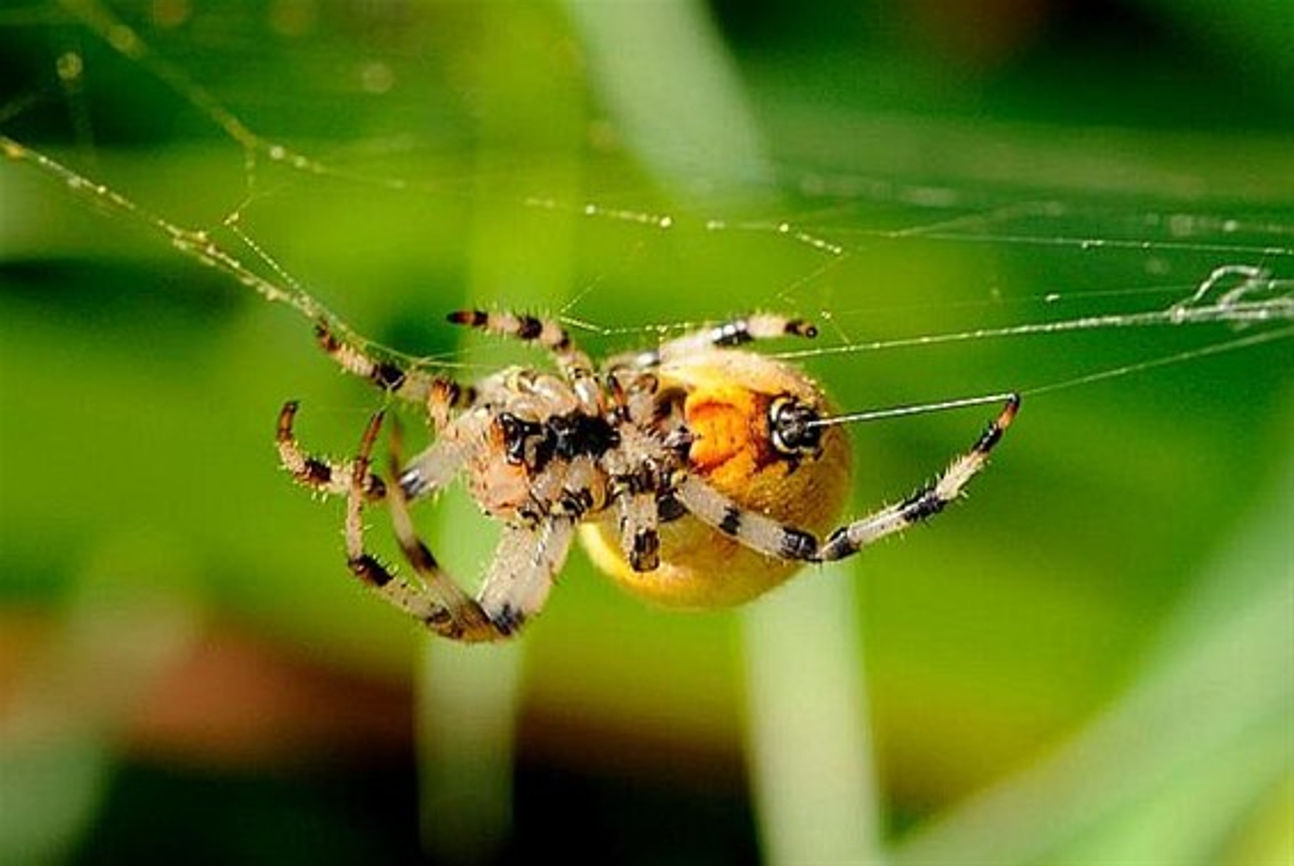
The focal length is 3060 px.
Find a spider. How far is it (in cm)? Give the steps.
Pixel: (614, 470)
Edges: (298, 477), (985, 457)
Apparent span = sqrt((985 - 298)^2 + (477 - 457)^2) = 687 px
Physical span: about 2.8 cm
Depth = focal length * physical span / apparent span = 3060 * 2.8 / 687 = 12.5 cm
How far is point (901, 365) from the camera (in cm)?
15.9
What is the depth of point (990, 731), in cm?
16.0
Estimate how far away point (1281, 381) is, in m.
0.16
